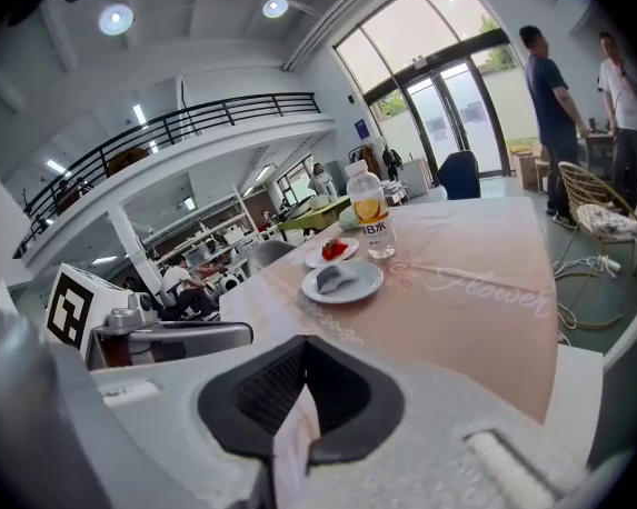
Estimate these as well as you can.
Quick one: depth of the plate @ (x=362, y=287) in feet? 0.9
Report the point-to-point distance between pixel (x=188, y=190) and the plate @ (x=362, y=287). [feet] 15.0
What's the distance between the red food @ (x=334, y=249) and pixel (x=206, y=172) in feet? 12.7
Does the red food @ (x=334, y=249) appear closer to the camera than pixel (x=188, y=190) in this picture? Answer yes or no. yes
